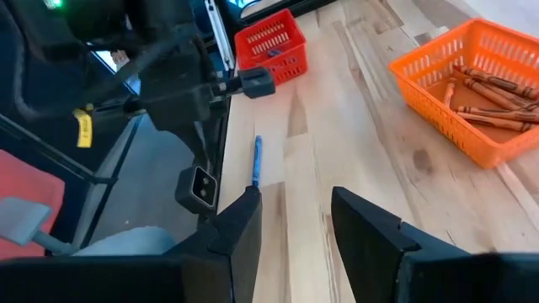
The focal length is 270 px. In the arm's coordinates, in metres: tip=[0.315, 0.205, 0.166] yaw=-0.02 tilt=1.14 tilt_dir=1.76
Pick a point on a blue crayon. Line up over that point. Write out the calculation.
Blue crayon: pixel (256, 161)
Spot straight below the gripper: (373, 302)
Gap right in the picture: about -0.112 m
Gap up in the picture: about 0.184 m
Picture right, in the arm's axes = (cos(yaw), sin(yaw)) = (cos(-0.02), sin(-0.02)) = (1.000, -0.020)
Picture up, in the arm's axes = (-sin(yaw), cos(yaw)) = (0.020, 1.000)
Move = gap right * picture right + gap up * picture up = -0.112 * (1.000, -0.020) + 0.184 * (0.020, 1.000) = (-0.108, 0.186) m
Goal = tip + move = (0.315, 0.205) + (-0.108, 0.186) = (0.207, 0.391) m
Distance to move = sqrt((-0.108)^2 + 0.186^2) = 0.215 m
Lined up before moving (within 0.02 m)? 0.215 >= 0.02, so no
